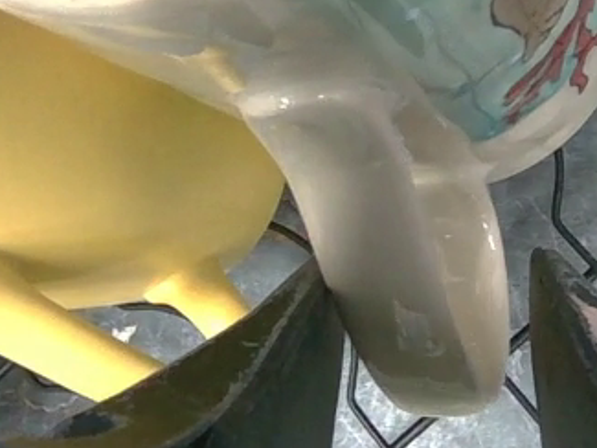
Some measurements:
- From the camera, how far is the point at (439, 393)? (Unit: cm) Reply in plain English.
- Along the camera's viewing axis, the point at (439, 393) is 13.1 centimetres out.
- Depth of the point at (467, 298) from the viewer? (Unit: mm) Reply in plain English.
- Along the camera's viewing axis, the point at (467, 298) is 120 millimetres out.
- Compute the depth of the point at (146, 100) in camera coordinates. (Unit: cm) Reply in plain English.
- From the lens, the point at (146, 100) is about 15.4 centimetres away.
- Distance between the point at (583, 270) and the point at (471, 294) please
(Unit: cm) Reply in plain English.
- The point at (583, 270) and the point at (471, 294) sit about 10.3 centimetres from each other.
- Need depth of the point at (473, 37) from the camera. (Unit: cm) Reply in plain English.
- From the viewpoint of this photo, the point at (473, 37) is 9.7 centimetres away.
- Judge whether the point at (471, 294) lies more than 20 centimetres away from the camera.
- No
